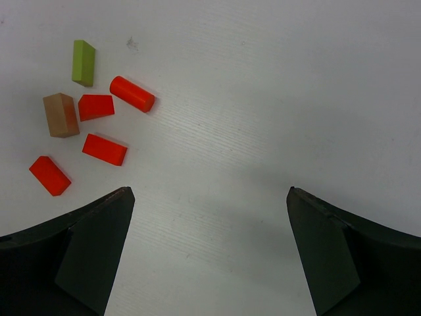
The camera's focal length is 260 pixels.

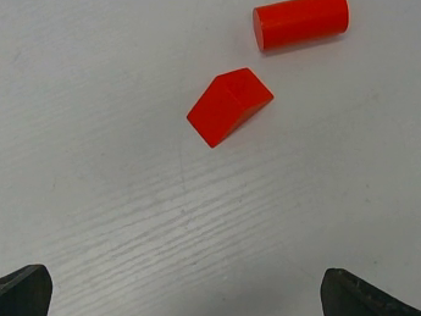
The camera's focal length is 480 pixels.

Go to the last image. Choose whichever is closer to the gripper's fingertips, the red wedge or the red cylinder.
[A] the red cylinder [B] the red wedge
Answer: B
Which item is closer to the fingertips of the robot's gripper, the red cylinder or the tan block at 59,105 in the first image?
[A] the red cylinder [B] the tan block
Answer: A
